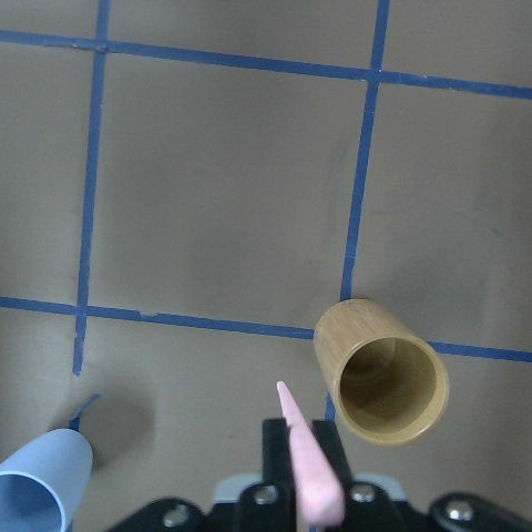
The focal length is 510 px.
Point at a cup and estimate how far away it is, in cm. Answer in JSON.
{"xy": [385, 376], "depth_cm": 46.2}
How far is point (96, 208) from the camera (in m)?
0.470
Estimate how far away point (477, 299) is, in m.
0.480
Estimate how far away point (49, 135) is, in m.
0.461
